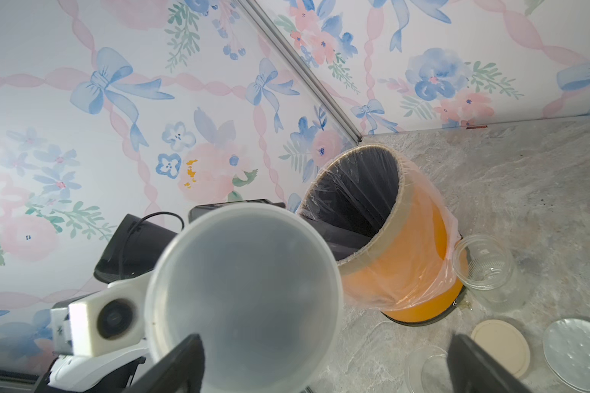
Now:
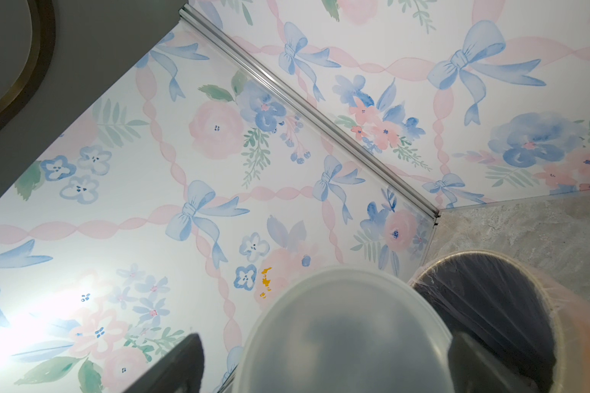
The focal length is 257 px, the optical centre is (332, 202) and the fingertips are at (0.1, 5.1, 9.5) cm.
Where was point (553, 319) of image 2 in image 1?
[401, 180]
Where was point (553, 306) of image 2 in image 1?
[403, 172]
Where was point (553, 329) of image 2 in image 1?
[399, 186]
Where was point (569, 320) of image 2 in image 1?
[410, 181]
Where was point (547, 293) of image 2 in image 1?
[402, 165]
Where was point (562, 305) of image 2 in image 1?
[408, 172]
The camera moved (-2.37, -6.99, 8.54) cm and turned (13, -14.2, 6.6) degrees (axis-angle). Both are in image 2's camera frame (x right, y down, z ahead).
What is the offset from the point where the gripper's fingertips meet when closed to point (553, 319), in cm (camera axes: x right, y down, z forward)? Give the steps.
In image 1: (401, 180)
Lens distortion: small, but non-square pixels can throw off triangulation
Estimated depth ≈ 24.0 cm
Right of the camera ≈ 20.9 cm
Down from the camera ≈ 10.2 cm
From the fingertips = (right, down, depth) - fingertips = (20.9, 10.2, 24.0) - (0.1, 5.1, 9.5) = (20.8, 5.1, 14.5) cm
Is that point where the fingertips would close? no
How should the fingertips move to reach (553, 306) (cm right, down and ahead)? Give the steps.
In image 1: (403, 172)
Lens distortion: small, but non-square pixels can throw off triangulation
Estimated depth ≈ 24.4 cm
Right of the camera ≈ 21.2 cm
Down from the camera ≈ 9.2 cm
From the fingertips = (right, down, depth) - fingertips = (21.2, 9.2, 24.4) - (0.1, 5.1, 9.5) = (21.1, 4.1, 14.9) cm
Is that point where the fingertips would close? no
